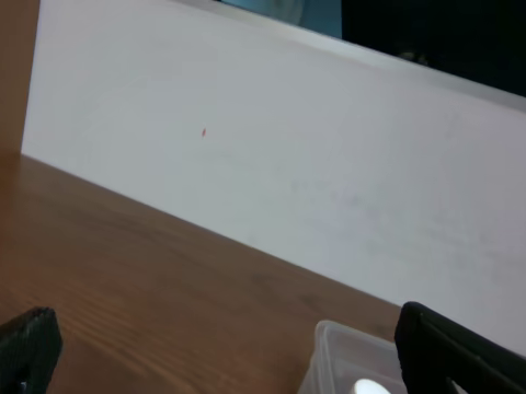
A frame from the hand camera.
- In this image, is the container at (349, 357) less than 14 centimeters from the tips of the fingers? Return a boolean.
- False
